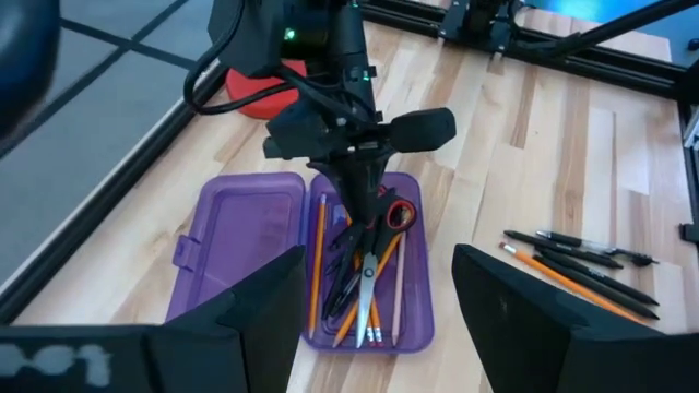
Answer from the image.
Horizontally, the gripper falls on this side of the slim black pen @ (x=576, y=276) in the photo: left
For the orange pencil @ (x=520, y=255) to be centred across the width of the image, it must move to the left.
